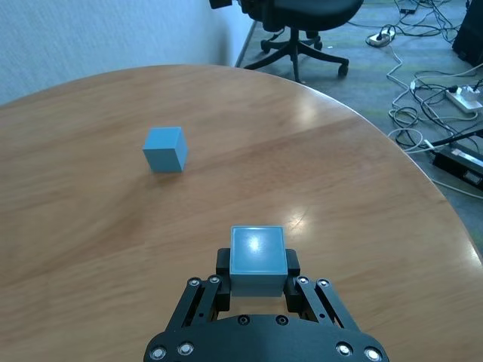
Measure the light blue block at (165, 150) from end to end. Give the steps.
Actual span ≈ 4.1 cm
Edges: (165, 127), (165, 171)
Span in the image = 171 - 127 = 44 px
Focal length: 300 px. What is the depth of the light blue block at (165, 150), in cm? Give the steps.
Depth = focal length × actual span / span in the image = 300 × 4.1 / 44 = 28.0 cm
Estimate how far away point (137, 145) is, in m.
0.31
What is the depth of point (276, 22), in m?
1.41
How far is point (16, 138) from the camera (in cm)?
34.3
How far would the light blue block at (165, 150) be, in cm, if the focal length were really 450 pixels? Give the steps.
Depth = focal length × actual span / span in the image = 450 × 4.1 / 44 = 41.9 cm
